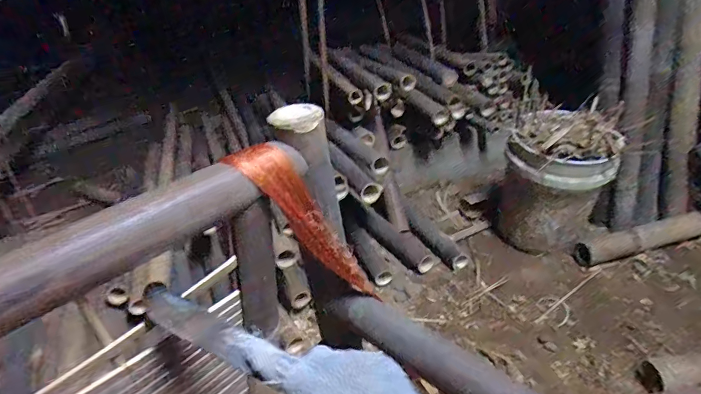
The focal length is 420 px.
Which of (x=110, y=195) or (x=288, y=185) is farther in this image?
(x=110, y=195)

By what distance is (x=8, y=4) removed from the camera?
3.799 feet

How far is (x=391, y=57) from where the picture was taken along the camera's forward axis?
1661 mm

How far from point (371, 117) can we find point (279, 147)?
1099 mm

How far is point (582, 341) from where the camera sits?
3.388ft

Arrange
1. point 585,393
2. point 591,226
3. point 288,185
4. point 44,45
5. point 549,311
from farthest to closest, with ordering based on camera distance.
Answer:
point 591,226
point 44,45
point 549,311
point 585,393
point 288,185

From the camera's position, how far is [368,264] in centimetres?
128.1

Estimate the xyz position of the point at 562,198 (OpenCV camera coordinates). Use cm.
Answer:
(63.6, 0.6, 124.9)

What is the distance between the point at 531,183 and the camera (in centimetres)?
127.7

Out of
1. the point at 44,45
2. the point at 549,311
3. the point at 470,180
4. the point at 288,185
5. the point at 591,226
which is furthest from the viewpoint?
the point at 470,180

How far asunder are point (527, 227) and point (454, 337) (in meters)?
0.534

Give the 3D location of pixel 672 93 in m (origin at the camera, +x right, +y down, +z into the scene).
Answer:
(0.920, -0.296, 1.191)

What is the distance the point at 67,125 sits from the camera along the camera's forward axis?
4.340 feet

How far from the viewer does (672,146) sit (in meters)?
1.338

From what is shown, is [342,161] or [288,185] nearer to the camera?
[288,185]

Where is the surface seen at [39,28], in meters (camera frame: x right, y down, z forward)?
(-0.903, -0.490, 1.209)

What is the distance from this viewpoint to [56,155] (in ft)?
4.503

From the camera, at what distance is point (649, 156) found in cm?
117.8

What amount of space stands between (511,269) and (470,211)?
244 mm

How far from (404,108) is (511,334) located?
2.960 ft

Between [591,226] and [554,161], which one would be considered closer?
[554,161]

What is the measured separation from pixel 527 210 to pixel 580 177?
0.246 metres

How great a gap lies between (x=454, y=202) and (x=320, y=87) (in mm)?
715
